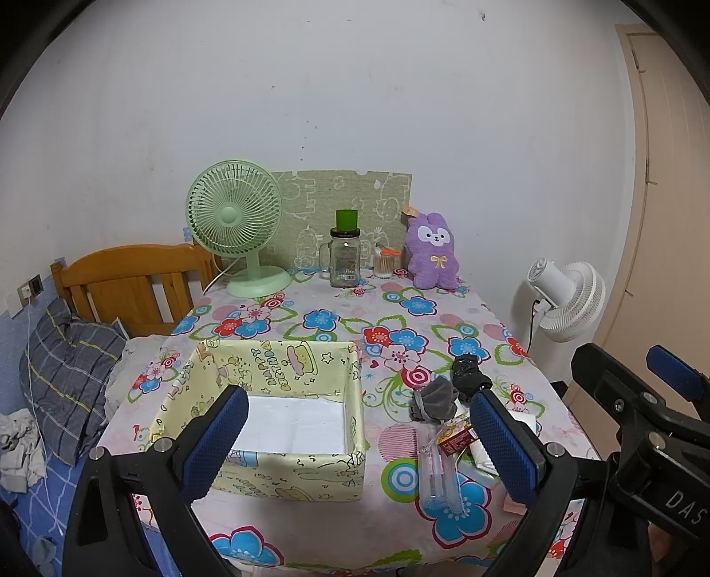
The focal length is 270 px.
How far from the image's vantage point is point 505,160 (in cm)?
65.4

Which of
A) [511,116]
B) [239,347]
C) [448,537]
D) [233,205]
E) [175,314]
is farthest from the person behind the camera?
[175,314]

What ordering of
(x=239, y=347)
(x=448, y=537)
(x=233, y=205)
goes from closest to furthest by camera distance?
1. (x=448, y=537)
2. (x=239, y=347)
3. (x=233, y=205)

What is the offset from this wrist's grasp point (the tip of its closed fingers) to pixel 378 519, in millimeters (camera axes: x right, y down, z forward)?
(21, 171, 82)

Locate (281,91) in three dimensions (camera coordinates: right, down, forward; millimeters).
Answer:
(-203, -585, 532)

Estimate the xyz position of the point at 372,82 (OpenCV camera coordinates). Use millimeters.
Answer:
(41, -607, 539)

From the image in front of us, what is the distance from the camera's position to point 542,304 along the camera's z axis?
2.384 ft

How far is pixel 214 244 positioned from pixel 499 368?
60.7 centimetres

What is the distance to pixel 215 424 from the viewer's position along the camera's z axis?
81 millimetres

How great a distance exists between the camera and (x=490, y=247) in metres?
0.79

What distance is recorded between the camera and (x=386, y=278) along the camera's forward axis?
0.73 metres

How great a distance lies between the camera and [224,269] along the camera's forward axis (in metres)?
0.77

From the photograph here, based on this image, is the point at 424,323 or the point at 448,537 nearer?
the point at 448,537

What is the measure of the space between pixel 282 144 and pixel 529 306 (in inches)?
39.98

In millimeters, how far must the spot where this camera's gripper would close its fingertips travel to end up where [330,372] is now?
196

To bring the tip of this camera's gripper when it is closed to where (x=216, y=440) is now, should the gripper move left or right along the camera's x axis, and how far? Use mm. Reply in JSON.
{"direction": "left", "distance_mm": 49}

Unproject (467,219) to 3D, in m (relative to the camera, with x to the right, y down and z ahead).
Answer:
(0.333, -0.275, 0.747)

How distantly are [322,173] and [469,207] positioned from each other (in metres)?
0.44

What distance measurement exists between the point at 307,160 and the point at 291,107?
0.17m

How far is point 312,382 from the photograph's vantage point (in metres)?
0.33

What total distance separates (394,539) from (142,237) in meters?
1.01

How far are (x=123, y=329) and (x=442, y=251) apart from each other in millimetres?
1136

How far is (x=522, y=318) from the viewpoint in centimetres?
93.9

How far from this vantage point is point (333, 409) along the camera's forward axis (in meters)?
0.33

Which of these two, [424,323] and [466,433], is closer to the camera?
[466,433]

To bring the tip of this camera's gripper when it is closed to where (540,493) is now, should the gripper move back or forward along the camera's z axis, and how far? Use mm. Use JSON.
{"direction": "back", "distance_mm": 83}

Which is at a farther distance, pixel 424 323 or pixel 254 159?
pixel 254 159
